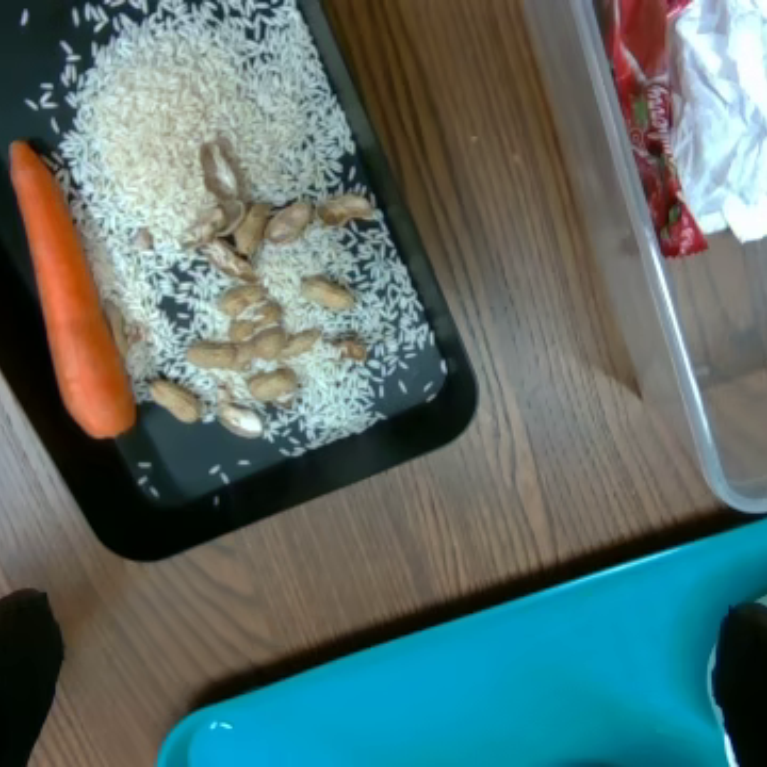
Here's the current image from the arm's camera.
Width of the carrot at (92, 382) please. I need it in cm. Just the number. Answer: 2.3
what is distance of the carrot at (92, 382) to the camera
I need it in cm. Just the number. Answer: 30.9
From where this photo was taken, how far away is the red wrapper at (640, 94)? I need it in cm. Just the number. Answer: 27.2
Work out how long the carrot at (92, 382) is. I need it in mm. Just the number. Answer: 133
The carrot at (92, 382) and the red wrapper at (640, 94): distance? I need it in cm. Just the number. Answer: 26.1
